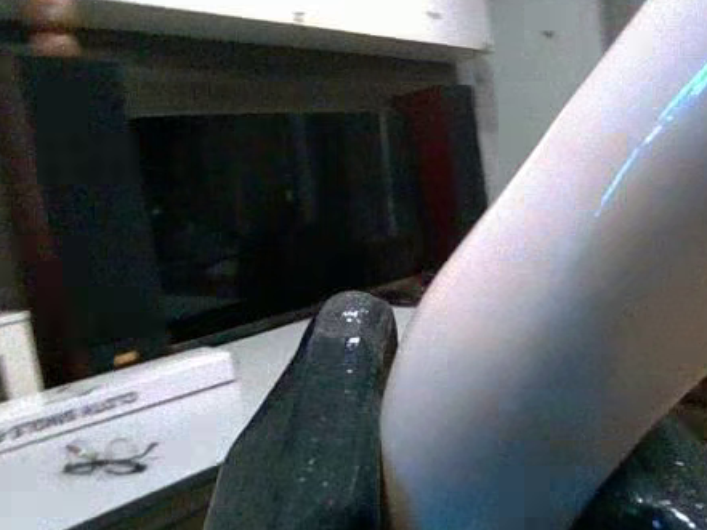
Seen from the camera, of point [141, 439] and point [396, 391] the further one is point [141, 439].
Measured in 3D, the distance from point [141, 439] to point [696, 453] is 103.8 centimeters.
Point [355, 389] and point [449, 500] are 1.4 centimeters apart.
